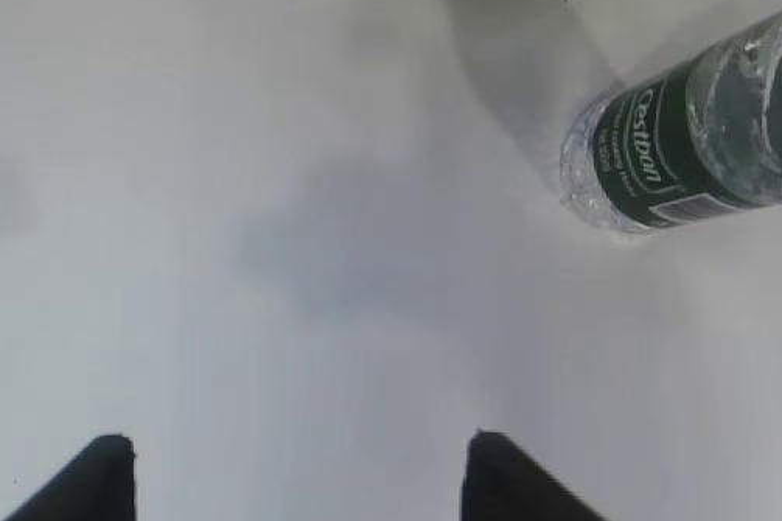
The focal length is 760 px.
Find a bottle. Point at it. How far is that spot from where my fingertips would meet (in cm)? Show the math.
Where the fingertips would meet: pixel (300, 488), depth: about 12.0 cm
Bottle: pixel (681, 150), depth: about 25.4 cm
Forward = object depth - fingertip depth = 25.4 - 12.0 = 13.4 cm
Right of the fingertips: about 12.8 cm
Down from the fingertips: about -7.7 cm
Straight-line distance = sqrt(forward^2 + right^2 + down^2) = sqrt(13.4^2 + 12.8^2 + (-7.7)^2) = 20.1 cm
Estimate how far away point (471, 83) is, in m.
0.32
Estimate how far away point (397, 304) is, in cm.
30.3
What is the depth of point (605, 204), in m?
0.30
